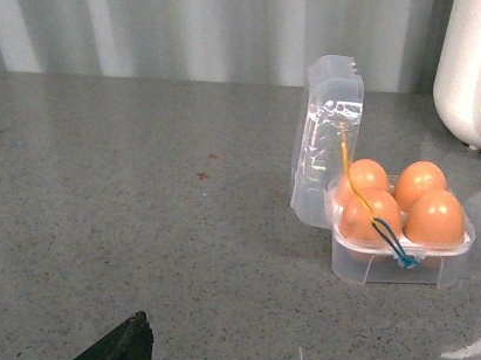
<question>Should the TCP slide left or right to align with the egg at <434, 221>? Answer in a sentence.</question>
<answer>The side of the gripper that the egg at <434, 221> is on is the right.</answer>
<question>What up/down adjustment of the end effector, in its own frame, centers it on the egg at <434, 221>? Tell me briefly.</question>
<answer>Shift 82 mm down.</answer>
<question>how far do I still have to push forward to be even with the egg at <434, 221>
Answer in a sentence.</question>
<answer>Ignoring sideways offset, the egg at <434, 221> is ahead of the fingertips along the gripper's axis by 197 mm.</answer>
